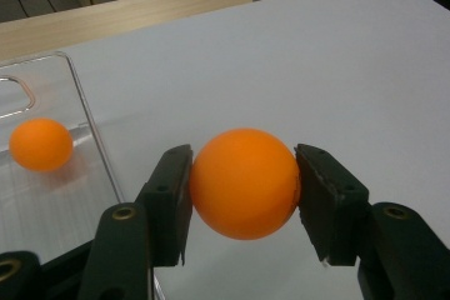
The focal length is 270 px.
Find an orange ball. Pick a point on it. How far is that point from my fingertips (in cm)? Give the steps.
Where the fingertips would meet: at (240, 168), depth ≈ 11.4 cm
Orange ball: at (41, 146), depth ≈ 18.8 cm
Ahead = object depth − fingertip depth = 18.8 − 11.4 = 7.4 cm
Right of the fingertips ≈ -13.2 cm
Down from the fingertips ≈ -1.0 cm
Total distance = √(ahead² + right² + down²) = √(7.4² + (-13.2)² + (-1.0)²) = 15.2 cm
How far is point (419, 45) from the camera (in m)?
0.367
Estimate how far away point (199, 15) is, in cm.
34.8
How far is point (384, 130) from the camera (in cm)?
28.1
